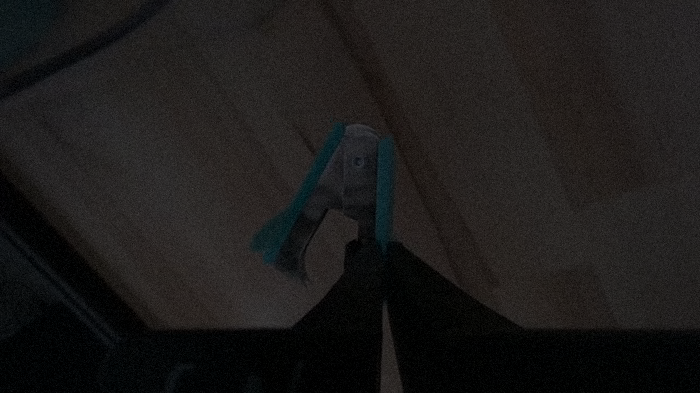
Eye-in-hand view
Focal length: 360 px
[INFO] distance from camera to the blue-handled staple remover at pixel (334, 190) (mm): 110
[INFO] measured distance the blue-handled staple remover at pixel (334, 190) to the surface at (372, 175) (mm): 13
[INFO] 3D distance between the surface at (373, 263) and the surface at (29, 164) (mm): 245
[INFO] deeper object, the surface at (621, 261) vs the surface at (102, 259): surface at (102, 259)
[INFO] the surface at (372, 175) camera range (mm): 107
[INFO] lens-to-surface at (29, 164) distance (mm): 217
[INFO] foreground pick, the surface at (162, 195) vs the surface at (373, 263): surface at (373, 263)
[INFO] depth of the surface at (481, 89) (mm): 133
